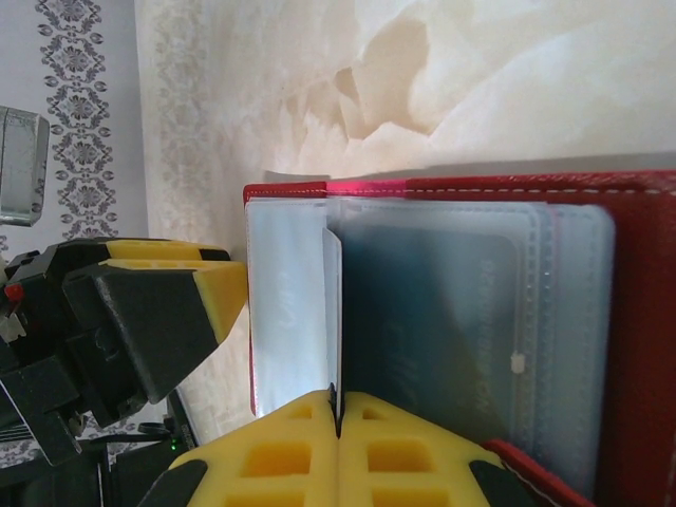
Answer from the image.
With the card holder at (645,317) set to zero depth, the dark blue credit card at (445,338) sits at three centimetres.
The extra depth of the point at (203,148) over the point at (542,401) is twenty centimetres.
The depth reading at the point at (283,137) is sixteen centimetres.
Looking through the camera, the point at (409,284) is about ten centimetres away.
